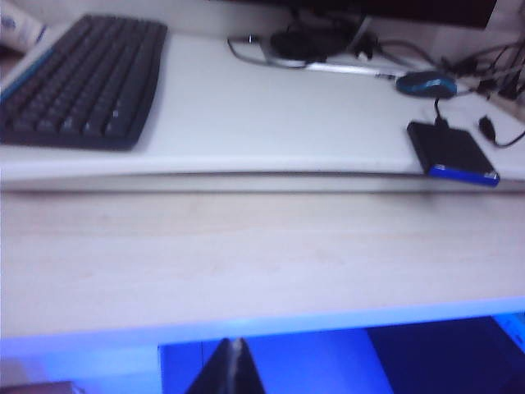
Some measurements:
If x were measured leftward from the right edge, which of the black keyboard @ x=84, y=96 and the image centre would have the higher x, the centre or the object? The object.
Does the portable hard drive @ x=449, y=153 lie within pixel columns 0 to width / 2? No.
In a sideways sweep starting at the far left edge of the camera view, does the gripper line up with the portable hard drive before or after its current spot? After.
